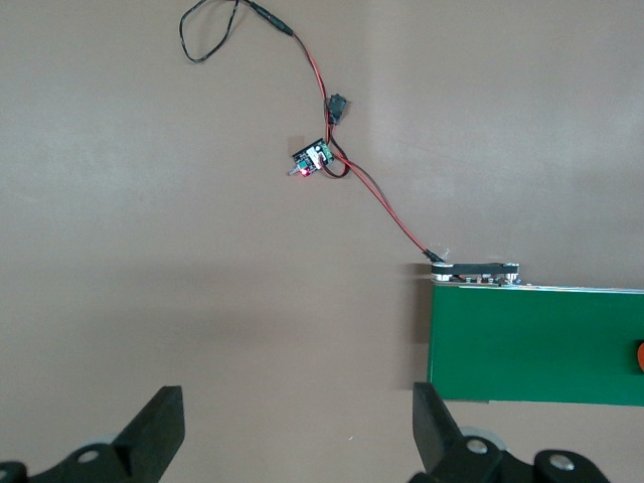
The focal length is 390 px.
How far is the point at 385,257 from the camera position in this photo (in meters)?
0.56

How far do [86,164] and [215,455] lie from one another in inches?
18.69

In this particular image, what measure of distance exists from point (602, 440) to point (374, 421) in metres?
0.34

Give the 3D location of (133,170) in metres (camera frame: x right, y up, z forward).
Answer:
(-0.276, 0.108, 0.557)

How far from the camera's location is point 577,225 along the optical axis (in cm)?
54.6

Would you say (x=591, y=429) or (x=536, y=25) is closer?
(x=536, y=25)

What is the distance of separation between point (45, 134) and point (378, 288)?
528 mm

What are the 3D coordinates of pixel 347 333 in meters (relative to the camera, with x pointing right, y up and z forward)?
(0.033, -0.128, 0.570)

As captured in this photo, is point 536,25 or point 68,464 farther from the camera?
point 536,25

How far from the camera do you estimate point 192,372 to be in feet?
1.91

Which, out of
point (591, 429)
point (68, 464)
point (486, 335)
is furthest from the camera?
point (591, 429)

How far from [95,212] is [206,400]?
0.32 metres

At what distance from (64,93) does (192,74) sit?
0.610ft

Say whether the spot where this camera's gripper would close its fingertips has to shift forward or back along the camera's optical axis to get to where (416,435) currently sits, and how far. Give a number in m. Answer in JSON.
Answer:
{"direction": "back", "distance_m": 0.019}

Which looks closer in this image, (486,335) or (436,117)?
(486,335)

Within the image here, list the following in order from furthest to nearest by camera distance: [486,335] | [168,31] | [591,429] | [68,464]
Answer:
[591,429] > [168,31] > [486,335] > [68,464]

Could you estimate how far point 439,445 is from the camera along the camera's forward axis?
0.12 metres

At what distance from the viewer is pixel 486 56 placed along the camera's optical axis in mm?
528

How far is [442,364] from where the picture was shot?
501 mm

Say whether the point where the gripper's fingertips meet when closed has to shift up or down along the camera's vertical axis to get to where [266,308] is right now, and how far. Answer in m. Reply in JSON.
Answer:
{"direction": "down", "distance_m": 0.029}

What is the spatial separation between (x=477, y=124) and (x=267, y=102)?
29.4cm

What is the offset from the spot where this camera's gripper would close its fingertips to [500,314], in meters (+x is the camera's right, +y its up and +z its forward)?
(0.233, -0.025, 0.327)

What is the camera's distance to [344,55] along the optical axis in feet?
1.75

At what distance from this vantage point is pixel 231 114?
0.55 meters

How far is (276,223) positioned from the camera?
0.56 meters

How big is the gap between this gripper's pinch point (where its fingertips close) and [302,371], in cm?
43.2

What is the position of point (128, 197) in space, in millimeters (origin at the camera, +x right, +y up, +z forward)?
(-285, 70, 561)
